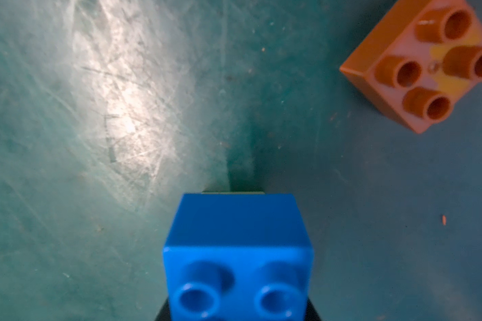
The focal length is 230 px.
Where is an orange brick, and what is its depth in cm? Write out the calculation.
Location: (428, 52)
Edges: (385, 15), (462, 95)
Size in the image = sqrt((462 - 385)^2 + (95 - 15)^2) = 111 px
Actual size: about 3.6 cm
Depth = focal length * actual size / size in the image = 230 * 3.6 / 111 = 7.5 cm
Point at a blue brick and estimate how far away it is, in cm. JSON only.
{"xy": [237, 248], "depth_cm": 6.2}
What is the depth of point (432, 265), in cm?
13.3
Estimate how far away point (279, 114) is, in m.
0.097
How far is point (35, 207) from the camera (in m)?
0.114
